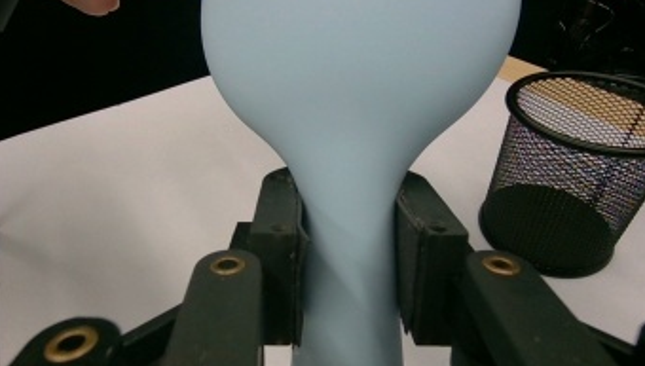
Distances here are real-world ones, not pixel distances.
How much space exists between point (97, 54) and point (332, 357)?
861 millimetres

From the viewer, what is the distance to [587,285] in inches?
10.04

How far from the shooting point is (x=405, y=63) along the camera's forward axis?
6.9 cm

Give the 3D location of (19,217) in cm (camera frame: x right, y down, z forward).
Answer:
(-24.4, 2.8, 32.1)

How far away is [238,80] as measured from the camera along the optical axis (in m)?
0.077

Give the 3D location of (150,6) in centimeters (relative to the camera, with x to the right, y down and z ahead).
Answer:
(-33.2, -34.1, 77.4)

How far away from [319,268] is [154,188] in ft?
0.958

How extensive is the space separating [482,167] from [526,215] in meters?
0.103

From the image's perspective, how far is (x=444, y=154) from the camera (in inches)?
14.19

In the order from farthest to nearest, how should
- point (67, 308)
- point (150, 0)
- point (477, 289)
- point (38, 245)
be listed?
1. point (150, 0)
2. point (38, 245)
3. point (67, 308)
4. point (477, 289)

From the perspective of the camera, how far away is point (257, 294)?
6.1 centimetres

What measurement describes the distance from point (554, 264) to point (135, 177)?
32.4 centimetres

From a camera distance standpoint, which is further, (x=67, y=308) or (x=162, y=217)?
(x=162, y=217)

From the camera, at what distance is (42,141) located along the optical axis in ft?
1.330

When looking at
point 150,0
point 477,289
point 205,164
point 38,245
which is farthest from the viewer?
point 150,0

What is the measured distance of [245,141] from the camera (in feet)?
1.276

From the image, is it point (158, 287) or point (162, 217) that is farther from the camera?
point (162, 217)

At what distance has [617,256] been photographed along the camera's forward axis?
10.65 inches

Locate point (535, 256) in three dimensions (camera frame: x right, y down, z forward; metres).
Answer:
(0.130, 0.045, 0.258)

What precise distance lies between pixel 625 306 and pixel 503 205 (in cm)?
8.5

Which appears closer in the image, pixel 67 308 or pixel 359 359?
pixel 359 359

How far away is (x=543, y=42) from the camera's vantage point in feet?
5.393

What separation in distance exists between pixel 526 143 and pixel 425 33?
7.23 inches
